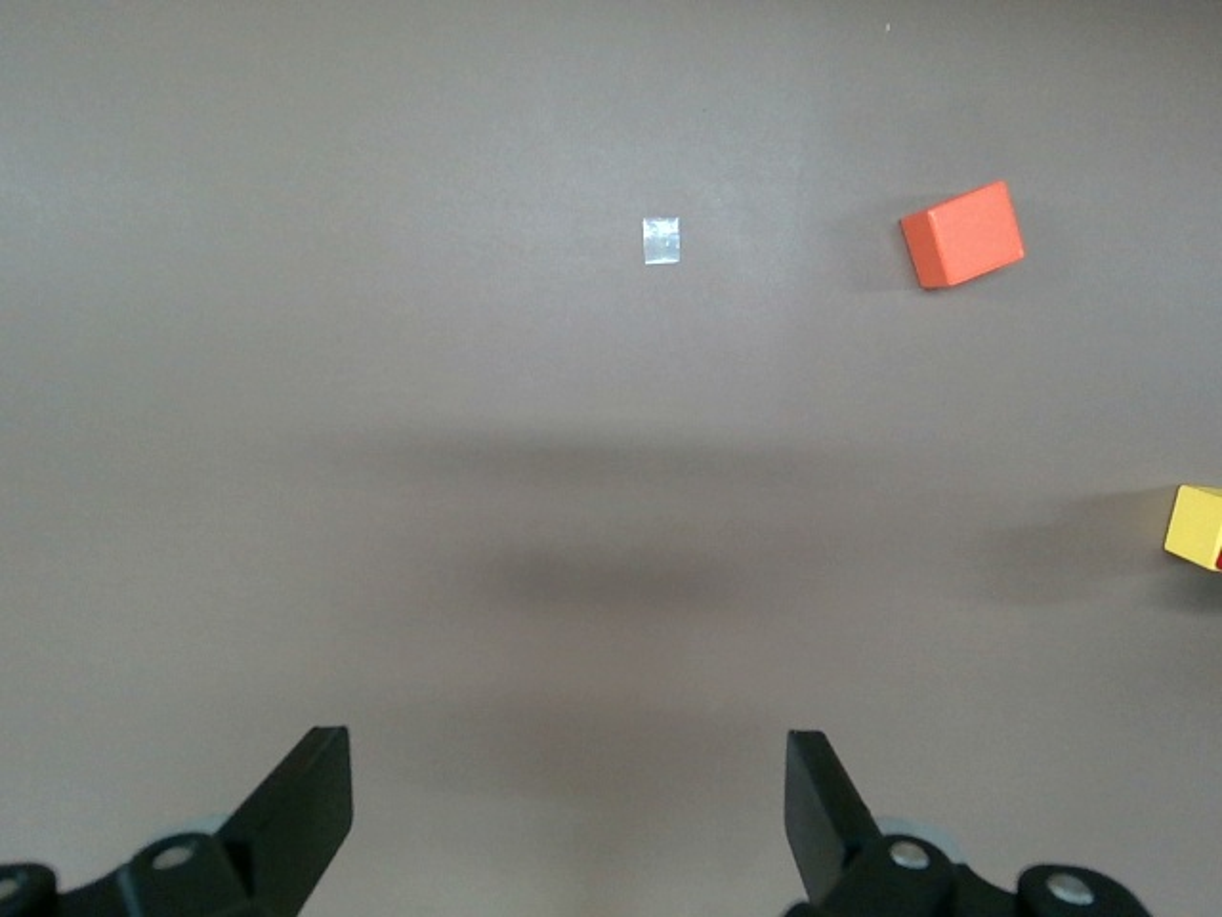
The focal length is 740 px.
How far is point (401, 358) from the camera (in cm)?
52.1
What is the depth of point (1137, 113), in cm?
47.7
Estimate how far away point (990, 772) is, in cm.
57.9
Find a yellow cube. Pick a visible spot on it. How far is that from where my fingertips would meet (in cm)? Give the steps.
Where the fingertips would meet: at (570, 746), depth ≈ 16.4 cm
Yellow cube: at (1194, 535), depth ≈ 51.5 cm
Forward = object depth − fingertip depth = 51.5 − 16.4 = 35.1 cm
Right of the fingertips ≈ 41.6 cm
Down from the fingertips ≈ -1.4 cm
Straight-line distance = √(forward² + right² + down²) = √(35.1² + 41.6² + (-1.4)²) = 54.4 cm
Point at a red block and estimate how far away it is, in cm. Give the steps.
Position in the image: (965, 237)
Opposite edges: (949, 199), (978, 276)
Span in pixels = √((978 − 949)² + (276 − 199)²) = 82 px
Physical span ≈ 5.0 cm
Depth = focal length × physical span ÷ span in pixels = 740 × 5.0 ÷ 82 = 45.1 cm
